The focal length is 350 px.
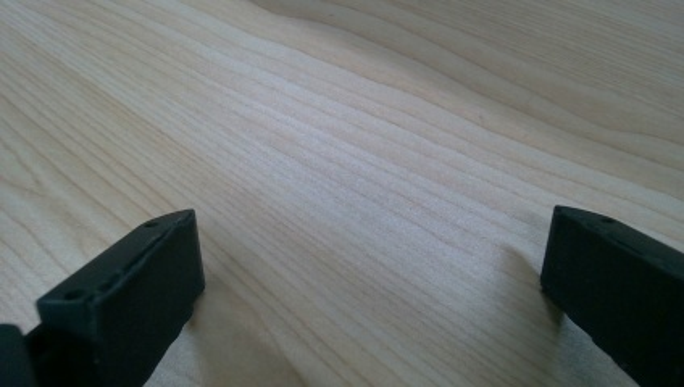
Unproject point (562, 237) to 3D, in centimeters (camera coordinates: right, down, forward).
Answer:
(4.9, 1.0, 7.8)

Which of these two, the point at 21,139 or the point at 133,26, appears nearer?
the point at 21,139

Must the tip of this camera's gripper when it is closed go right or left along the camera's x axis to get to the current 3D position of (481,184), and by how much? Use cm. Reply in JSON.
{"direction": "right", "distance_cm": 3.5}

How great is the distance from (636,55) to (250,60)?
149mm

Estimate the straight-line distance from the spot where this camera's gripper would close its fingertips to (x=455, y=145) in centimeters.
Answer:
3.7

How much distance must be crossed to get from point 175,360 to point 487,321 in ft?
0.263

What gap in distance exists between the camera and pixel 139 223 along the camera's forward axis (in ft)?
0.340

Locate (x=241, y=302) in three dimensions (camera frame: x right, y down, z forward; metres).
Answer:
(-0.027, 0.029, 0.093)

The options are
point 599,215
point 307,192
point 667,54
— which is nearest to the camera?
point 599,215

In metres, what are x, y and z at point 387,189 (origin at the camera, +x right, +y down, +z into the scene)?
(0.014, -0.001, 0.109)

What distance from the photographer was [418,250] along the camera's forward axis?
100 mm

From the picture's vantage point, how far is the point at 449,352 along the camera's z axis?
0.288 feet

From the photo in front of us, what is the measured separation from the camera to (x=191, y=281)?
77 millimetres

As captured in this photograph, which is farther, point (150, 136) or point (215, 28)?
point (215, 28)

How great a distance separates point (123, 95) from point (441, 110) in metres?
0.114

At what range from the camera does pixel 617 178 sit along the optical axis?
0.363 ft

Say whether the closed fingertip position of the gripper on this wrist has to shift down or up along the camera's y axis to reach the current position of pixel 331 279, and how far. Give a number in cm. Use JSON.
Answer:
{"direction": "down", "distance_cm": 1.7}

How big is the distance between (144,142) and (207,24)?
0.196ft

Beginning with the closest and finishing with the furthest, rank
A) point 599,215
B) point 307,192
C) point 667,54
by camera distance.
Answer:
point 599,215 → point 307,192 → point 667,54

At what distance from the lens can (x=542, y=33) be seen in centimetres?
14.2

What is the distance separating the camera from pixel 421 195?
0.108 m

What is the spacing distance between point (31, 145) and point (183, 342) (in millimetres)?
87

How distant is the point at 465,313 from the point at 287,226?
0.178 ft

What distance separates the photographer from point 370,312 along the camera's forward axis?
0.092 meters

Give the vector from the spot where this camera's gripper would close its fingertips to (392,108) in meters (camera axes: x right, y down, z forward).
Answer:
(0.009, -0.036, 0.011)

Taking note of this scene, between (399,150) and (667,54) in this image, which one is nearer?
(399,150)

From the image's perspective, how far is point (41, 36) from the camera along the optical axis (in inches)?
5.49
